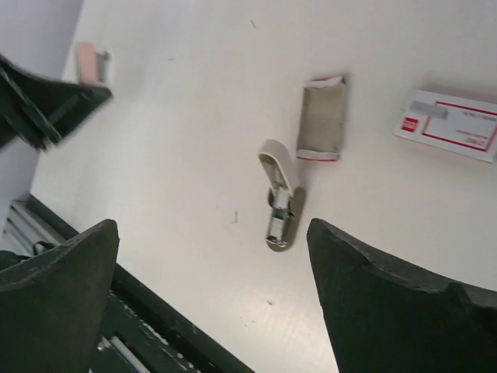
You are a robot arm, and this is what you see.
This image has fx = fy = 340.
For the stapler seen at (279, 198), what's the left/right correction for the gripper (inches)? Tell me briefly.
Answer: Roughly 2.4 inches right for the stapler seen at (279, 198).
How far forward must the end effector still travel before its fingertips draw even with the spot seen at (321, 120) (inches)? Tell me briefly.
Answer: 6.5 inches along the approach axis.
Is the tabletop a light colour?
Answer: Yes
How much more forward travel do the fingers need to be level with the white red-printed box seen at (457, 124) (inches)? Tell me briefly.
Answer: The white red-printed box seen at (457, 124): 4.0 inches.
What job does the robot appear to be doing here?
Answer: Probably refilling a stapler
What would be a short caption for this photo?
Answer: Open stapler and small boxes on a white table
